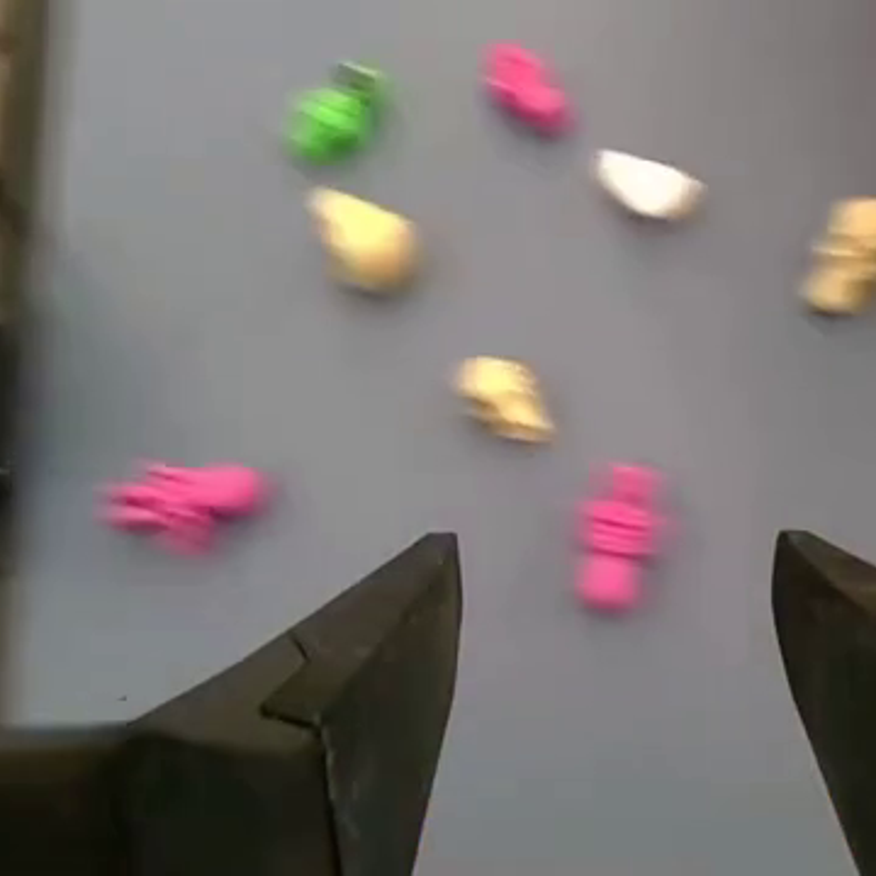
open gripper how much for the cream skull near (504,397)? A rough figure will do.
2 centimetres

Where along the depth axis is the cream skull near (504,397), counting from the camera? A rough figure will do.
20 centimetres

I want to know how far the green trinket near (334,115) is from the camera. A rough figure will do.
24 centimetres

